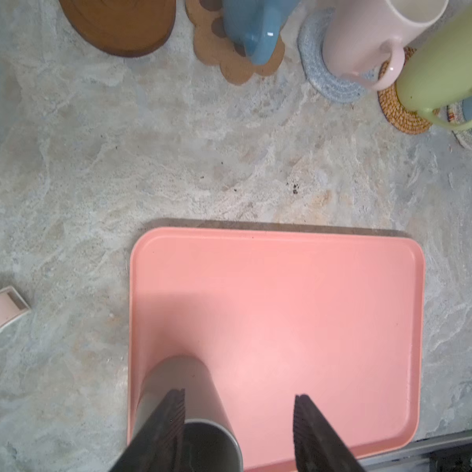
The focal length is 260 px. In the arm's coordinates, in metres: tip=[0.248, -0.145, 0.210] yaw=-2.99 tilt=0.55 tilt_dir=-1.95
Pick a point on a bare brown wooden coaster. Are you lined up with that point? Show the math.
Bare brown wooden coaster: at (127, 28)
Spot straight below the gripper: (187, 296)
Offset right in the image ≈ -0.058 m
Offset up in the image ≈ 0.253 m
Image right, in the arm's axes = (cos(yaw), sin(yaw)) = (cos(-2.99), sin(-2.99)) = (-0.989, -0.151)
Image up, in the arm's axes = (-sin(yaw), cos(yaw)) = (0.151, -0.989)
Move = offset right × image right + offset up × image up = -0.058 × (-0.989, -0.151) + 0.253 × (0.151, -0.989) = (0.096, -0.241) m
Goal = tip + move = (0.248, -0.145) + (0.096, -0.241) = (0.344, -0.386) m
Distance to move = √(0.096² + (-0.241)²) = 0.259 m
Lined up (within 0.02 m)? 0.259 ≥ 0.02, so no
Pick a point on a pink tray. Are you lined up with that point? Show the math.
Pink tray: at (295, 310)
Spot straight below the gripper: (187, 296)
Offset right in the image ≈ 0.127 m
Offset up in the image ≈ -0.022 m
Image right, in the arm's axes = (cos(yaw), sin(yaw)) = (cos(-2.99), sin(-2.99)) = (-0.989, -0.151)
Image up, in the arm's axes = (-sin(yaw), cos(yaw)) = (0.151, -0.989)
Move = offset right × image right + offset up × image up = 0.127 × (-0.989, -0.151) + (-0.022) × (0.151, -0.989) = (-0.129, 0.003) m
Goal = tip + move = (0.248, -0.145) + (-0.129, 0.003) = (0.119, -0.142) m
Distance to move = √((-0.129)² + 0.003²) = 0.129 m
Lined up (within 0.02 m)? 0.129 ≥ 0.02, so no
